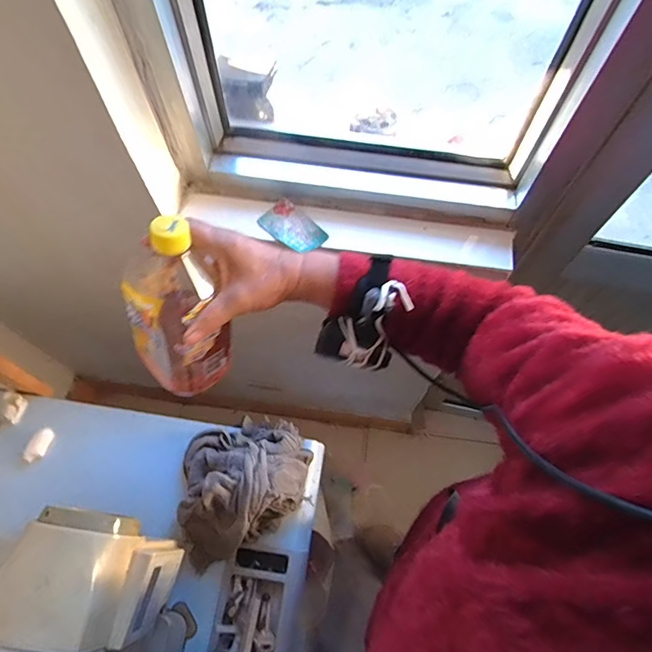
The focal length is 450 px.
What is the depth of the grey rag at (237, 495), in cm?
57.6
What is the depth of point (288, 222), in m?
0.583
